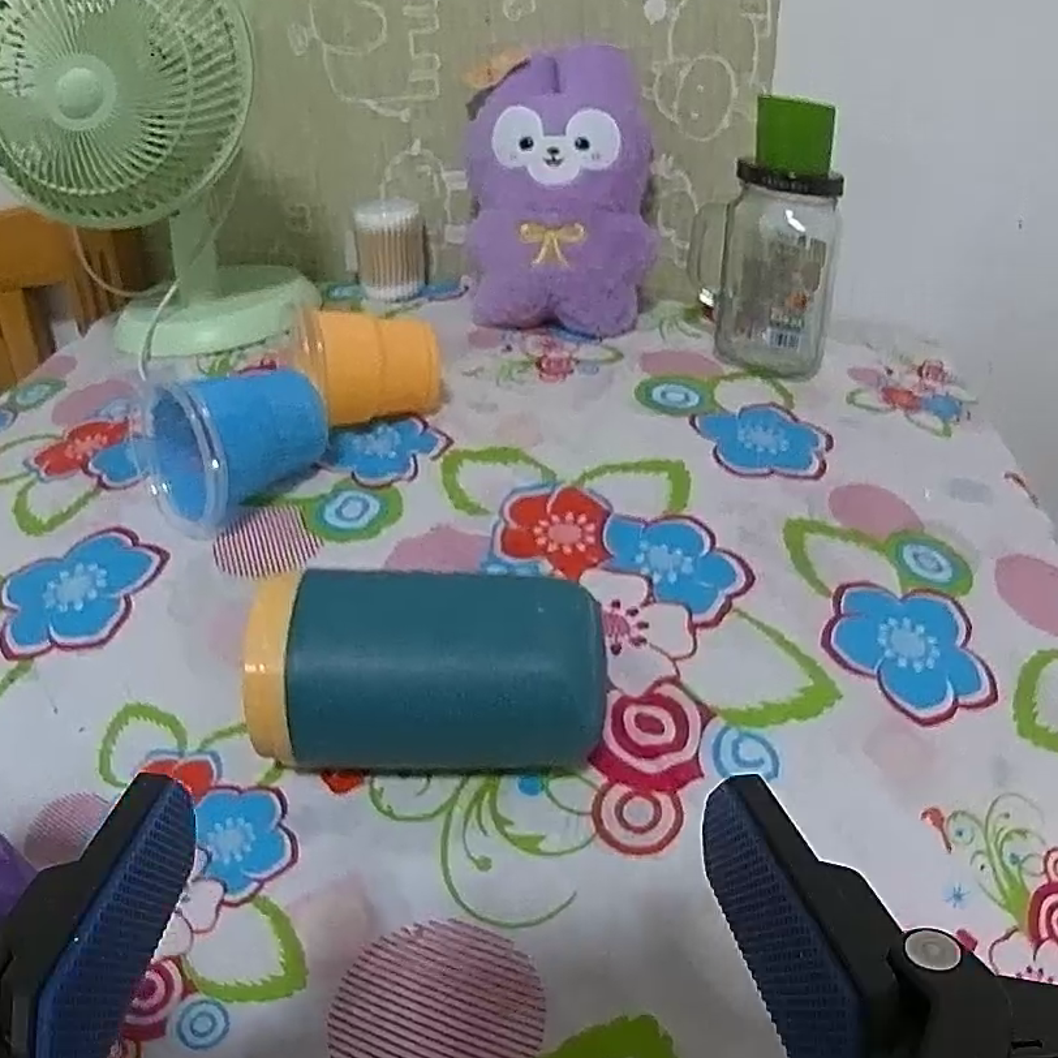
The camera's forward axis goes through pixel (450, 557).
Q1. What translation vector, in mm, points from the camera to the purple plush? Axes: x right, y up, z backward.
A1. (78, 301, -502)

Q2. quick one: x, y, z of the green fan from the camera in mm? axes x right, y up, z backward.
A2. (-211, 324, -393)

